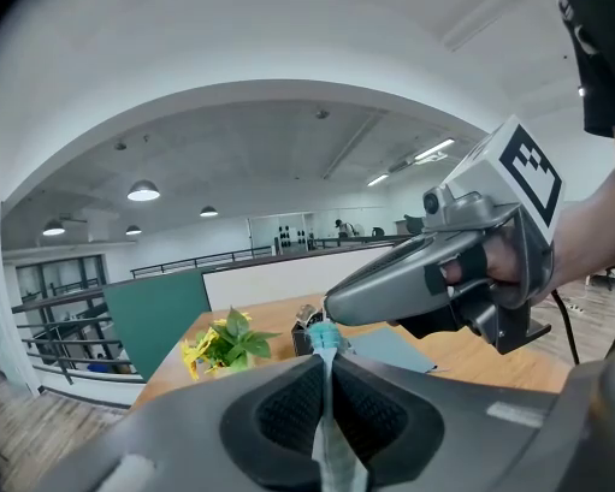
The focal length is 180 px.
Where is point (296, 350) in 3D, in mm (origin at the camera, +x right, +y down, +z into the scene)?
(-30, 247, 388)

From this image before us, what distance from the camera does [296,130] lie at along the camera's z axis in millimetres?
3463

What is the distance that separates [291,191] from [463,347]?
5.71 m

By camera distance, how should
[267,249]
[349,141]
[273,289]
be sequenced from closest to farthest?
1. [273,289]
2. [349,141]
3. [267,249]

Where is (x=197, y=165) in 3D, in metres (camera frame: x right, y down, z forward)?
(-2.767, -2.053, 4.147)

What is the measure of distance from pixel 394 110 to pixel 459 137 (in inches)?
129.40

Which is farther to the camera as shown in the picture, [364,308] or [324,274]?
[324,274]

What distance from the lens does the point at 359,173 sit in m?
5.55

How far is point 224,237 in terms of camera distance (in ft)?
18.34

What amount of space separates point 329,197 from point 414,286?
593.0 centimetres

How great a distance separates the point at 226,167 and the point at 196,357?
204.92 inches

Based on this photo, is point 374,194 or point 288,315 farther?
point 374,194

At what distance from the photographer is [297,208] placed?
566.6cm

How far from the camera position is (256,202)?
5493mm

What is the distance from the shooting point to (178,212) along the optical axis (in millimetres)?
5152

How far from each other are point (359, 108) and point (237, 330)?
3714mm

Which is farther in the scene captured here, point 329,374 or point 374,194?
point 374,194

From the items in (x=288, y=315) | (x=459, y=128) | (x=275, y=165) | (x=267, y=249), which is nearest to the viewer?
(x=288, y=315)

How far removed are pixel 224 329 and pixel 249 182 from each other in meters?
5.79

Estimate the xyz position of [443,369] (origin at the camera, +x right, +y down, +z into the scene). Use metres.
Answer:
(0.297, 0.272, 0.279)

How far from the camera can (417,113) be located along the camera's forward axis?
1407 mm

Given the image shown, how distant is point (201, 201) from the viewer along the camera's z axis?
5.21 metres

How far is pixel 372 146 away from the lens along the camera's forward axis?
4.07 m
